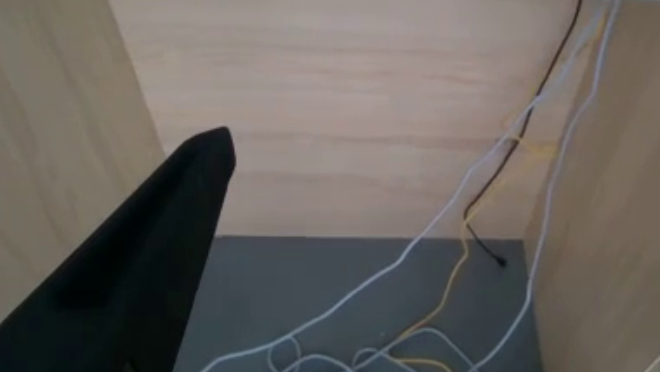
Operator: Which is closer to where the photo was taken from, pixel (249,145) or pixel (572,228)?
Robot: pixel (572,228)
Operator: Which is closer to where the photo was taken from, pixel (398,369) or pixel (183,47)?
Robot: pixel (183,47)
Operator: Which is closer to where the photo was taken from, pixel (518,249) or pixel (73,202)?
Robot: pixel (73,202)
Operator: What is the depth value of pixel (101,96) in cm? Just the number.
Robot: 89.7
